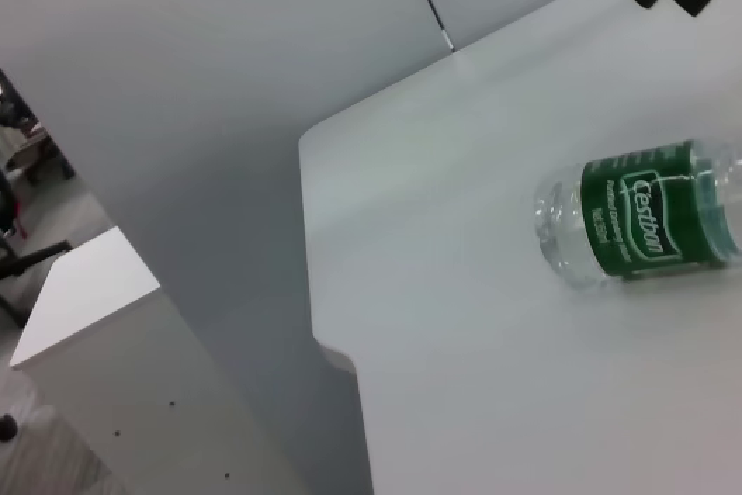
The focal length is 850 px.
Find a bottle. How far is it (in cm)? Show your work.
Location: (675, 207)
Opposite edges: (689, 141), (705, 268)
Size in pixels = √((705 - 689)² + (268 - 141)²) = 128 px
True size ≈ 6.1 cm
Distance = focal length · true size / size in pixels = 850 · 6.1 / 128 = 40.5 cm
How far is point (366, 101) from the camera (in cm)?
88.7
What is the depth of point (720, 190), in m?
0.390
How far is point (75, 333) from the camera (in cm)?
120.3
